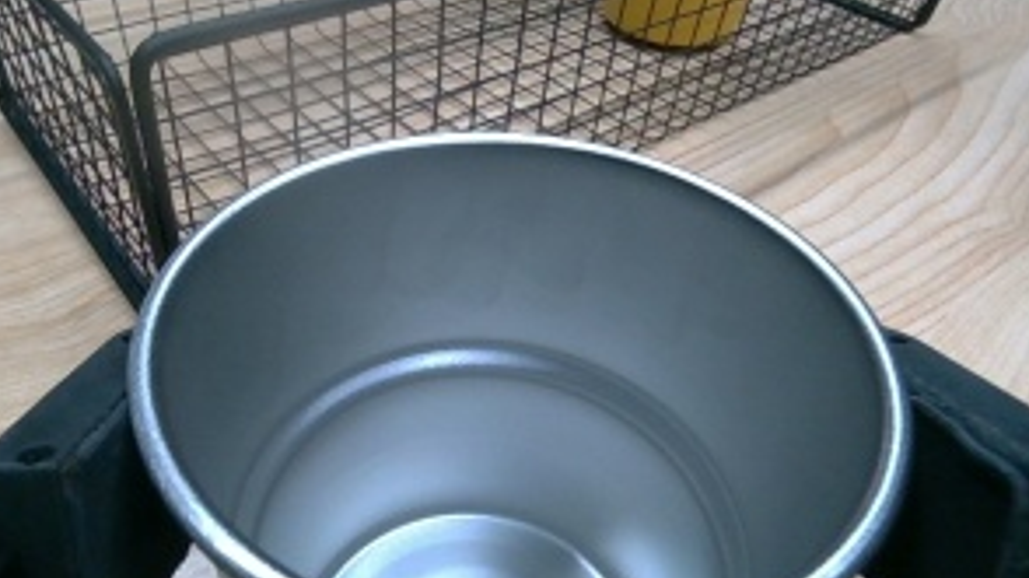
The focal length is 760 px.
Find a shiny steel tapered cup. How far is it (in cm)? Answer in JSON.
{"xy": [523, 415], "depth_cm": 11.3}
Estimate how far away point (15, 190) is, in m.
0.231
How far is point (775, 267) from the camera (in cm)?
8.6
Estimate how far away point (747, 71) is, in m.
0.313
